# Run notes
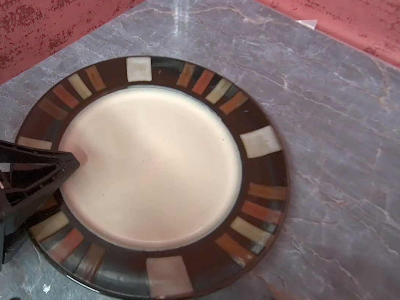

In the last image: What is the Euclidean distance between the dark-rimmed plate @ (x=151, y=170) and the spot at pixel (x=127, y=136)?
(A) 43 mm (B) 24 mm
(A)

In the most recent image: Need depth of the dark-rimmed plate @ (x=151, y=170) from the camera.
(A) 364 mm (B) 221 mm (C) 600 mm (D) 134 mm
(B)

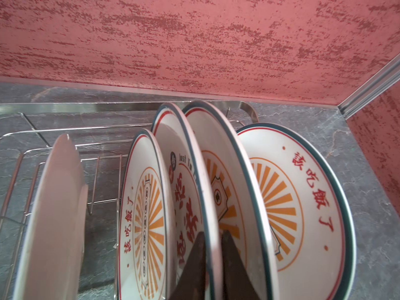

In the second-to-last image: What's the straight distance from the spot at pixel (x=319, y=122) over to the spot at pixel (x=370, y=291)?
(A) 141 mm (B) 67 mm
(A)

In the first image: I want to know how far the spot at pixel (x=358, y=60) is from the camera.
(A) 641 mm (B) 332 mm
(B)

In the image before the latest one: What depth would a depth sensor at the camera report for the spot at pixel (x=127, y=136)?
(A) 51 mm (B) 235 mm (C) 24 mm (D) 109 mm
(B)

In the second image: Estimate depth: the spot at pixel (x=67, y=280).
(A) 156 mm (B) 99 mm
(B)

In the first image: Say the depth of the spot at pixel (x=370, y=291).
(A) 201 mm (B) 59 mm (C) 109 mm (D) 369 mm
(A)

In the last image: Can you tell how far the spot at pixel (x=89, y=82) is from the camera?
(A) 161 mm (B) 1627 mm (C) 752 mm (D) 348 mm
(D)

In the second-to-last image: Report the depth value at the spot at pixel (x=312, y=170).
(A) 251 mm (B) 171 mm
(A)

